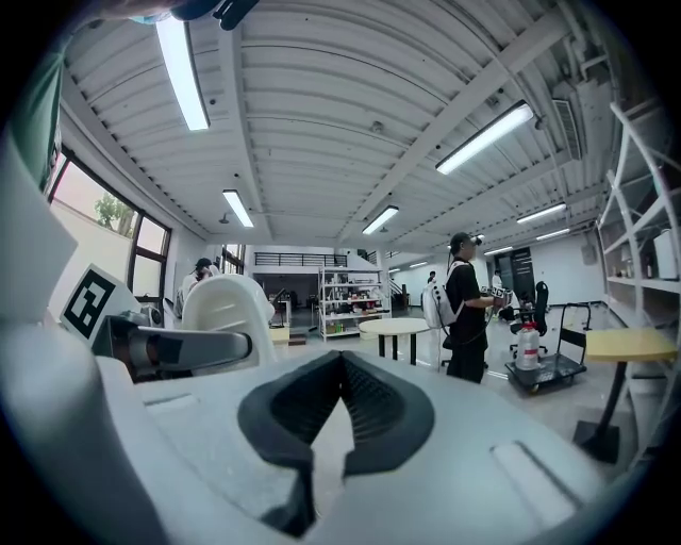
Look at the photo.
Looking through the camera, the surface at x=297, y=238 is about 4.42 metres away.
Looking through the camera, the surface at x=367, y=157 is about 1.79 metres away.
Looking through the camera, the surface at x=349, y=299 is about 4.14 metres away.
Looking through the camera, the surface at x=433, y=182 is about 2.22 metres away.
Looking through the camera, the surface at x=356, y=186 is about 2.43 metres away.
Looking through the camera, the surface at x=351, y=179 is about 2.24 metres away.
